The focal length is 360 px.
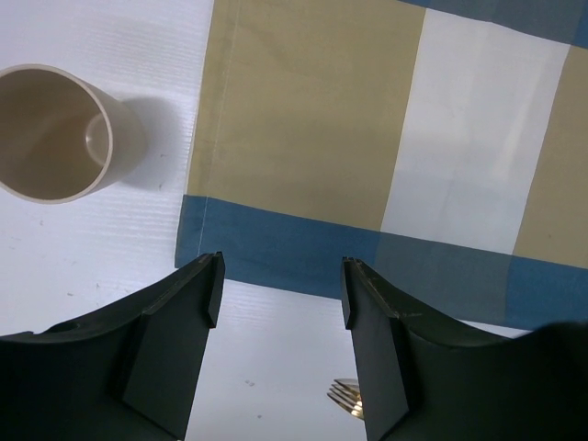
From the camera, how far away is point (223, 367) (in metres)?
0.355

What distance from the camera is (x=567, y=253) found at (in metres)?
0.358

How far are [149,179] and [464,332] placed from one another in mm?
294

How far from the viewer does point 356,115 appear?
0.315m

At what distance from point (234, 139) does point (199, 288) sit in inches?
8.19

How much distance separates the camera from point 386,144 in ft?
1.057

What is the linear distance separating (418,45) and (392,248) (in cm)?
18.0

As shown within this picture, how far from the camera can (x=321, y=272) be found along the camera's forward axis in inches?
13.24

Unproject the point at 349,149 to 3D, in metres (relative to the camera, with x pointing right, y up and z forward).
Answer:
(0.049, 0.066, 0.320)

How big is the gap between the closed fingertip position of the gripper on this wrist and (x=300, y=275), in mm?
188

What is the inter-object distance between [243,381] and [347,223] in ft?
0.620

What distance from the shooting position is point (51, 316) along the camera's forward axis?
330mm

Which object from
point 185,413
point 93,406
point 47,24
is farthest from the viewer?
point 47,24

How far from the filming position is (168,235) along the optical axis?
12.74 inches

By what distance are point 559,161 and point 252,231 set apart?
298 mm

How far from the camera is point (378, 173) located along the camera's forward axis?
12.84 inches

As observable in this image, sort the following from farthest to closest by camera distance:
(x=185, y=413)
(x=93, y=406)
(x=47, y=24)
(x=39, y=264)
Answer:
(x=39, y=264), (x=47, y=24), (x=185, y=413), (x=93, y=406)

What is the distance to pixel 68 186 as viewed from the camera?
0.247 meters

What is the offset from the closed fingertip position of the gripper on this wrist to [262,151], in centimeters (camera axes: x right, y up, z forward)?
(-2.2, 8.0, 16.5)

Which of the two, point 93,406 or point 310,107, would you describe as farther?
point 310,107

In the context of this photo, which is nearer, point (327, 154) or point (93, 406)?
point (93, 406)

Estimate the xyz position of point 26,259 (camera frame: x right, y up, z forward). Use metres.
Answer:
(-0.238, -0.032, 0.317)

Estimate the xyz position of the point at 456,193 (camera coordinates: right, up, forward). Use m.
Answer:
(0.151, 0.028, 0.335)

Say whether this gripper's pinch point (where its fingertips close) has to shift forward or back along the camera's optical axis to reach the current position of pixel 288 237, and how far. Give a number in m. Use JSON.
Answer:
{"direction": "forward", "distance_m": 0.180}

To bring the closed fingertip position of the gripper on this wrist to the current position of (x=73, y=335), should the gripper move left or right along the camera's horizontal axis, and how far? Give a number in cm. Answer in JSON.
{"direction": "left", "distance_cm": 3.6}

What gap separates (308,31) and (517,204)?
251mm
